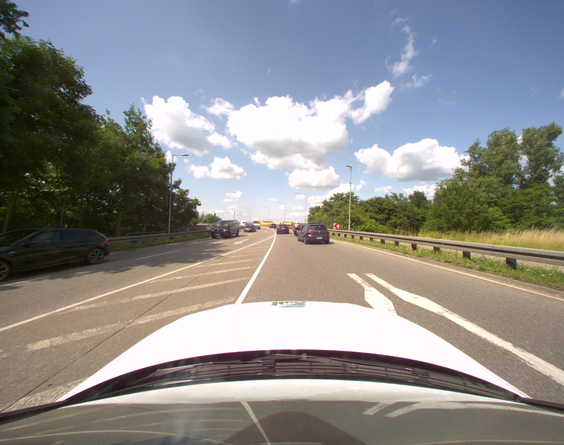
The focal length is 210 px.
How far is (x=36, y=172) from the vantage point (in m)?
9.39

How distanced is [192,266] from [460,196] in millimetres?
48634

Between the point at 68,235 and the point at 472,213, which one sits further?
the point at 472,213

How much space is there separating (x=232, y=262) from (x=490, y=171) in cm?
7266

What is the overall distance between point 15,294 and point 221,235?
1756 cm

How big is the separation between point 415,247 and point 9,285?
45.9 ft

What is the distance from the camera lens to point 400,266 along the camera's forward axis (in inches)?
285

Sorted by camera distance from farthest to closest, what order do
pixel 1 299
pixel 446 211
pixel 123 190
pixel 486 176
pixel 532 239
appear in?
pixel 486 176 → pixel 446 211 → pixel 123 190 → pixel 532 239 → pixel 1 299

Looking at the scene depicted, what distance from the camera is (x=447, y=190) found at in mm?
42548

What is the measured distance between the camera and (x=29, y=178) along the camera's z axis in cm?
974

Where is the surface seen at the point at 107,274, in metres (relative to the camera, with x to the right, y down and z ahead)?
(-5.62, 1.64, 6.64)

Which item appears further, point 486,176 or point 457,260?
point 486,176

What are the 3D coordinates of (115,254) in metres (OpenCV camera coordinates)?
(-7.32, 1.41, 9.04)

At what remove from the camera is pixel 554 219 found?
30.3 metres

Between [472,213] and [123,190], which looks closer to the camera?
[123,190]

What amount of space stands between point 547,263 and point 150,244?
18.6 m

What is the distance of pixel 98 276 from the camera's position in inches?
251

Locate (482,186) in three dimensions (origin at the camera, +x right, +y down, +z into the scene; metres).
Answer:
(42.71, -7.49, 45.97)

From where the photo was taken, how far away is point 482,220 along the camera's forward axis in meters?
37.0

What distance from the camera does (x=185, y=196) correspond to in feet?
96.8

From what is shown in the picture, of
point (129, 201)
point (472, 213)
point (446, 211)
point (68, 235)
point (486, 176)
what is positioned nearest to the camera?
point (68, 235)

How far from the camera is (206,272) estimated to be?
21.7ft

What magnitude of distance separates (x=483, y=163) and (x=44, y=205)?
257 feet
